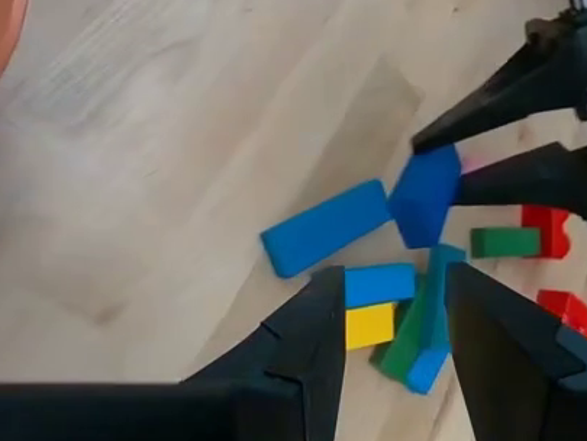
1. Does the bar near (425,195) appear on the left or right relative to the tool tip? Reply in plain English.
With respect to the fingers, the bar near (425,195) is located on the right.
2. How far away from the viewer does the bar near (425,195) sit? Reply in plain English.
The image puts the bar near (425,195) at a depth of 20.9 cm.
